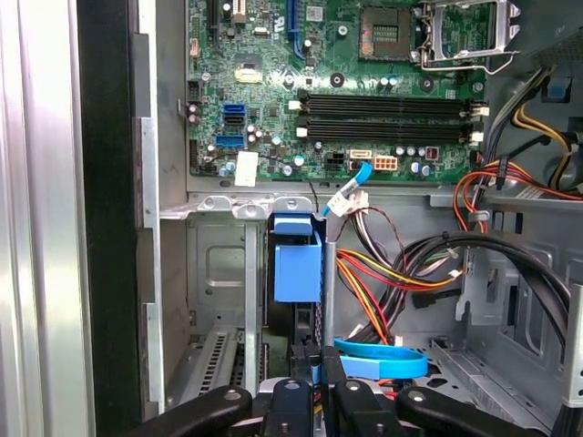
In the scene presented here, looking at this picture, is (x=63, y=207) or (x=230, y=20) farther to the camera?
(x=63, y=207)

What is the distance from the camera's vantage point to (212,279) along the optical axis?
31.9 cm

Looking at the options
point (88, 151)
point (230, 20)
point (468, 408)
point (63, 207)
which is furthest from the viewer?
point (63, 207)

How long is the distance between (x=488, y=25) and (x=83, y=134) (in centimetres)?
31.1

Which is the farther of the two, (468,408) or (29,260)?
(29,260)

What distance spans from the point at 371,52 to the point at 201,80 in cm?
13.8

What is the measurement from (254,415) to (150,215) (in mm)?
87

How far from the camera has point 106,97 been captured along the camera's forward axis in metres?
0.135

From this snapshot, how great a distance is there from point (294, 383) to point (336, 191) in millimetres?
212

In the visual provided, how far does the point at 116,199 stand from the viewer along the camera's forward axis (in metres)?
0.140

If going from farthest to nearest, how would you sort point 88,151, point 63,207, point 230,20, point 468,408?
point 63,207 → point 230,20 → point 88,151 → point 468,408

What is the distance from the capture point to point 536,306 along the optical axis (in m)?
0.297

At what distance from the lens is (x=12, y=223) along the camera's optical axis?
12.04 inches

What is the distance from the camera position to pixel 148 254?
0.149m

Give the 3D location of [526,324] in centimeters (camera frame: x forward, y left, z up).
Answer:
(30.9, -20.3, -8.8)

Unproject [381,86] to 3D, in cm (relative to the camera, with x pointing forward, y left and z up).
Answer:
(29.2, -7.3, 11.1)

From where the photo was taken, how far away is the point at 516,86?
30.8 centimetres

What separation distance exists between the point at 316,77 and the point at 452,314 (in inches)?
9.63

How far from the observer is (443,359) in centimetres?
30.2

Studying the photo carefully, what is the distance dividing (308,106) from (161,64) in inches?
4.42

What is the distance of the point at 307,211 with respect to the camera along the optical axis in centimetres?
15.9

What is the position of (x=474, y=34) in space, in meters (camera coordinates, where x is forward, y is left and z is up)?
(0.293, -0.150, 0.156)
